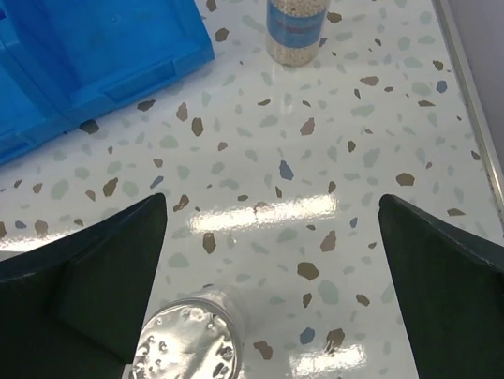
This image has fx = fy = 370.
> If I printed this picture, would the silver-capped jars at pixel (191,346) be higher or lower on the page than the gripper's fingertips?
lower
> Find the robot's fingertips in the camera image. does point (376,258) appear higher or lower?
lower
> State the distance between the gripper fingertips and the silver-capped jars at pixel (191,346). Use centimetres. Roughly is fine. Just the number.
10
